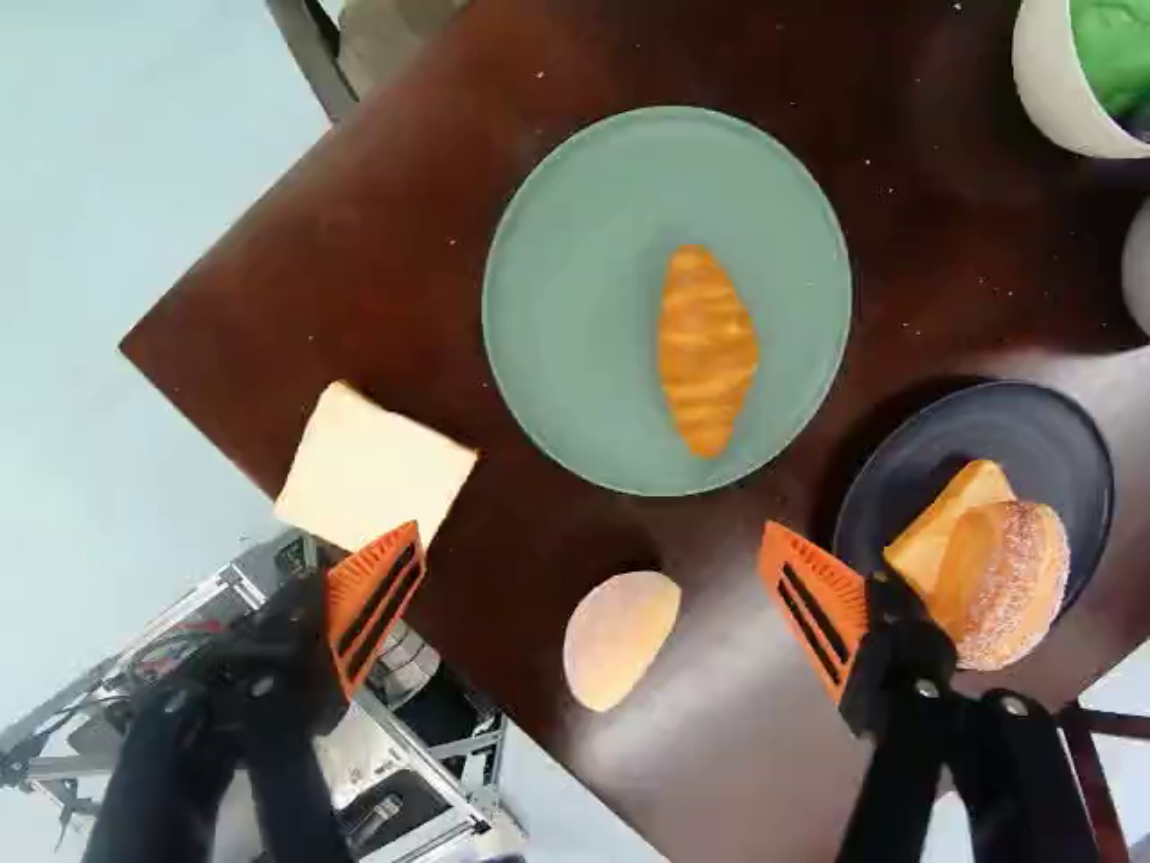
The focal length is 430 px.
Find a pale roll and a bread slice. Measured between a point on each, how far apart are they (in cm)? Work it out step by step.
Pale roll: at (620, 637), depth ≈ 30.3 cm
Bread slice: at (371, 471), depth ≈ 30.2 cm
Gap across the image ≈ 21.3 cm
Depth gap = 30.3 − 30.2 = 0.1 cm
Straight-line distance = √(gap across the image² + depth gap²) = √(21.3² + 0.1²) = 21.3 cm
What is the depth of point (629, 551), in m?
0.346
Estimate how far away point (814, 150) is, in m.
0.293
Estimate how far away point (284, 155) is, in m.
0.884
